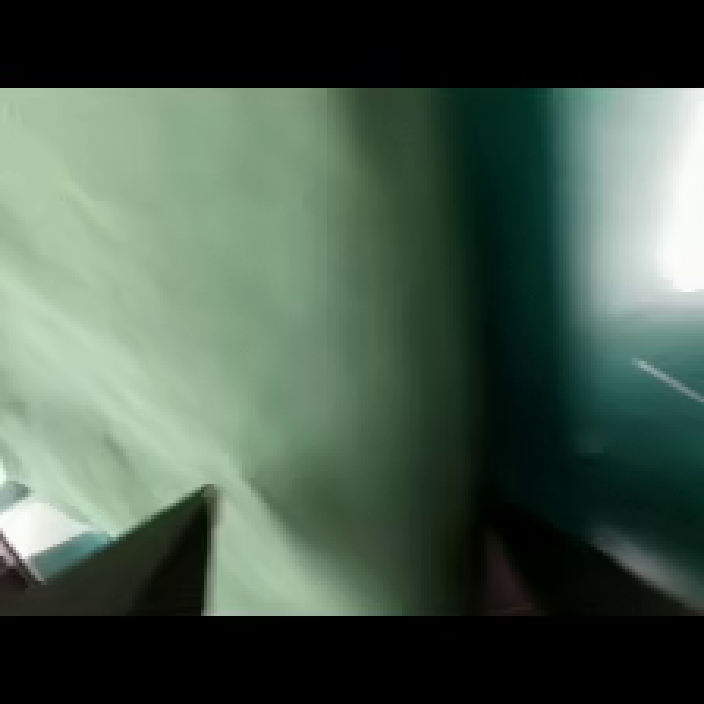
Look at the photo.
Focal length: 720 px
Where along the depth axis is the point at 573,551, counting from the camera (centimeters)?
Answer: Somewhere near 12.3cm.
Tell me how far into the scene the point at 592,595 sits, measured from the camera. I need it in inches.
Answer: Maybe 4.3in.
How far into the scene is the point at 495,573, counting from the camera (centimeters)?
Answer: 14.1cm.
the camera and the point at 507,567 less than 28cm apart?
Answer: yes
